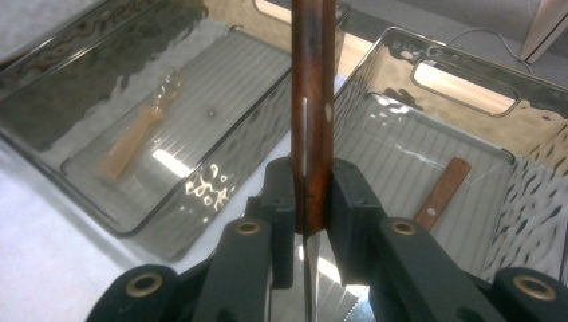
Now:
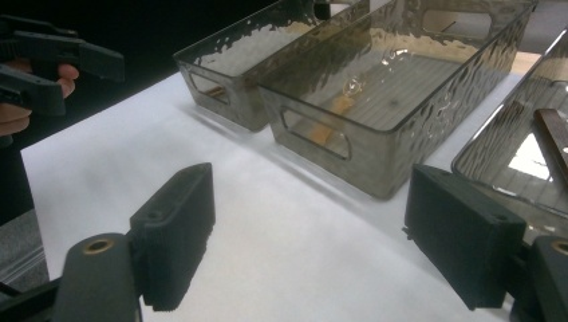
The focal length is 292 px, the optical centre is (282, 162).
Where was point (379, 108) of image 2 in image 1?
[195, 120]
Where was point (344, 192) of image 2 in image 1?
[133, 251]
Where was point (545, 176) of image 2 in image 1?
hidden
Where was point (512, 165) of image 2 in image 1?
hidden
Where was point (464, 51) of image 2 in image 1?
hidden
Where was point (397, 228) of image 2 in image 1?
hidden
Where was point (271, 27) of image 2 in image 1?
out of view
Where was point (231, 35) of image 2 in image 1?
out of view
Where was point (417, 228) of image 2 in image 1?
on the gripper
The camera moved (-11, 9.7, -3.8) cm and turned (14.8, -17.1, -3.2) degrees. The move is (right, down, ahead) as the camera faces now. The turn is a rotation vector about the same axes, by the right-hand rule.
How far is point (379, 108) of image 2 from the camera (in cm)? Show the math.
Same point in image 1: (195, 120)
Lens distortion: small
With the camera's turn undone = (195, 120) rotated by (-14.8, 17.1, 3.2) degrees = (285, 194)
Parallax in x = 285 - 379 = -94 px
Pixels from centre = 285 - 282 = 3 px
Depth = (focal length * move right - pixels from centre * move ahead) / parallax = (292 * (-11) - 3 * (-3.8)) / (-94) = (-3212 - (-11.4)) / (-94) = -3200.6 / (-94) = 34.0 cm
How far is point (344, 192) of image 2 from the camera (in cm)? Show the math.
Same point in image 1: (133, 251)
Lens distortion: small
With the camera's turn undone = (133, 251) rotated by (-14.8, 17.1, 3.2) degrees = (214, 321)
Parallax in x = 214 - 344 = -130 px
Pixels from centre = 214 - 282 = -68 px
Depth = (focal length * move right - pixels from centre * move ahead) / parallax = (292 * (-11) - (-68) * (-3.8)) / (-130) = (-3212 - 258.4) / (-130) = -3470.4 / (-130) = 26.7 cm
